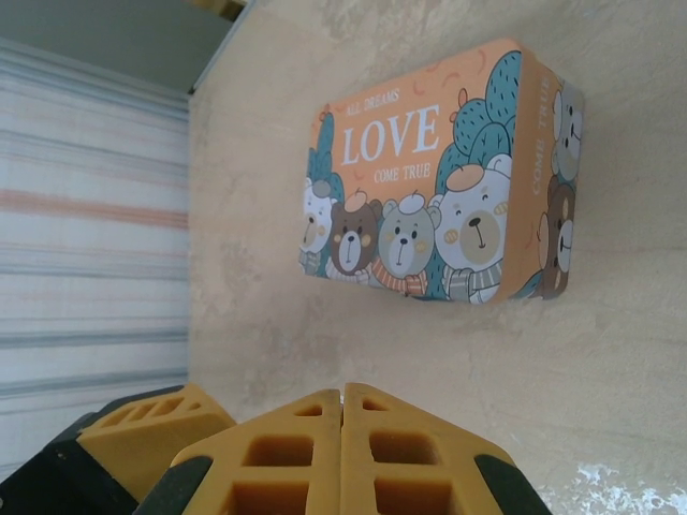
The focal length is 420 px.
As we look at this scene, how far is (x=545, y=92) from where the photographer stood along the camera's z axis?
0.680 feet

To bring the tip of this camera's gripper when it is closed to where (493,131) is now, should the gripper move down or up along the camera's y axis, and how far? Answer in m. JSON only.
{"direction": "up", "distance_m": 0.093}

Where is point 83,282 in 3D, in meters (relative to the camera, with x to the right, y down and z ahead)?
(-0.442, 0.048, 0.720)

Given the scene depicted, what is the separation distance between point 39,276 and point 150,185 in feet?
0.822

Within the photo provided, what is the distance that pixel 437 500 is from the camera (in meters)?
0.061

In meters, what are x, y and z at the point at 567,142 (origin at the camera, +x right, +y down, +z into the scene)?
(0.123, -0.061, 0.227)

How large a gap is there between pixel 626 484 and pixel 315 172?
0.868 ft

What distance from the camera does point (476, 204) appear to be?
0.205 m

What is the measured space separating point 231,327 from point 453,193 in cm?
46.1

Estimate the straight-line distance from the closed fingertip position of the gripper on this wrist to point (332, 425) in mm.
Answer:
21

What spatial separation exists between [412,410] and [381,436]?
1.0cm

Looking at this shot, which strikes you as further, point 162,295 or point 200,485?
point 162,295

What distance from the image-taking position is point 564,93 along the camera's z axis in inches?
8.67

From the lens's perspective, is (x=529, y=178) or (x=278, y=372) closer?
(x=529, y=178)

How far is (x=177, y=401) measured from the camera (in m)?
0.155

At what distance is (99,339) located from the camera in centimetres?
71.7

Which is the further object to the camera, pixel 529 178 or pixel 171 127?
pixel 171 127

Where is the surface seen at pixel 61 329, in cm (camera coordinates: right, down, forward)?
(-45.8, 12.3, 68.7)

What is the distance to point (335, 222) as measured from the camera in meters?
0.296

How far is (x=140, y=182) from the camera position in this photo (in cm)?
80.9

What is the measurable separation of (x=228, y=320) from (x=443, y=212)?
46.1 cm

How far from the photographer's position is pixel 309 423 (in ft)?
0.245

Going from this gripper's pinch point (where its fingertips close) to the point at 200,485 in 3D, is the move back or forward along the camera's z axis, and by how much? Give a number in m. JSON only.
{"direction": "back", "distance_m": 0.036}

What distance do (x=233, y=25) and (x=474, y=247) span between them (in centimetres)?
64.8

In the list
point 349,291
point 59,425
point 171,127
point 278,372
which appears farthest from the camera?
point 171,127

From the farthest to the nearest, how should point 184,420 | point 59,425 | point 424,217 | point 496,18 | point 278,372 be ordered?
point 59,425, point 278,372, point 496,18, point 424,217, point 184,420

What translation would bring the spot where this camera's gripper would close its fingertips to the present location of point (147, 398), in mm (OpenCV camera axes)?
(-76, 22, 70)
